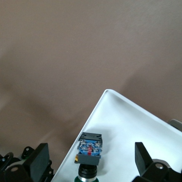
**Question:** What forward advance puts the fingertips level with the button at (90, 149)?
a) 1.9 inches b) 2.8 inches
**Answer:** b

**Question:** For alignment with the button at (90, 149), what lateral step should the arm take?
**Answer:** Left 0.3 inches.

